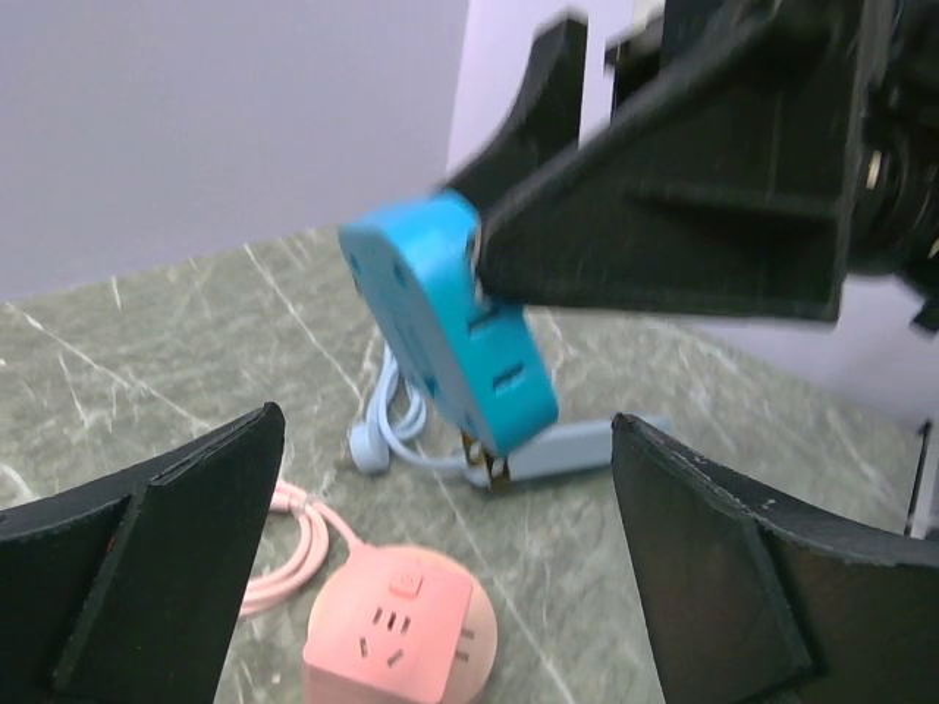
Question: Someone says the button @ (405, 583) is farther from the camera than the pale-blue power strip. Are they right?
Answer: yes

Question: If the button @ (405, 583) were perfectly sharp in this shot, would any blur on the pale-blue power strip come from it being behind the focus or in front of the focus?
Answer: in front of the focus

